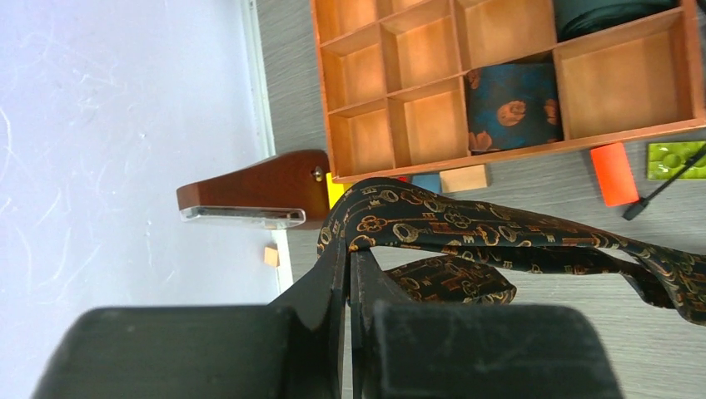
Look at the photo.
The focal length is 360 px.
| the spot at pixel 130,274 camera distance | 45 cm |
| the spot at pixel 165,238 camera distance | 49 cm |
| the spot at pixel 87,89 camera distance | 43 cm |
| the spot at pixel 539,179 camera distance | 37 cm |
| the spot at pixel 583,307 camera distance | 35 cm |
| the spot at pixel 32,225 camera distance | 37 cm |
